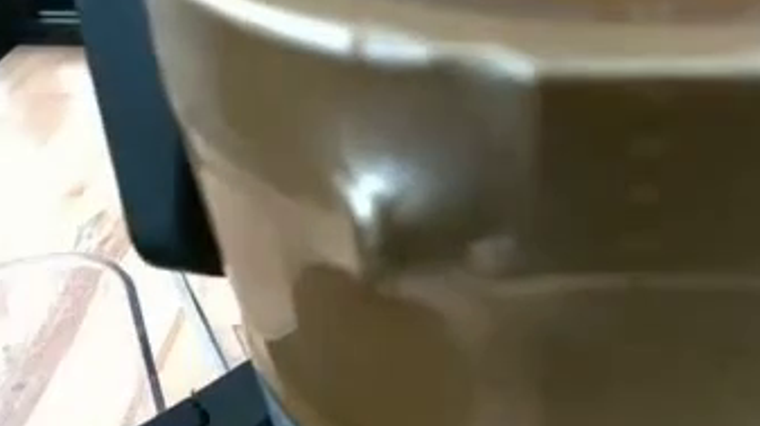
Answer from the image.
(1) What distance is the jar at <639, 140> from the robot's fingertips in inches? No need to be exact.
Solution: 3
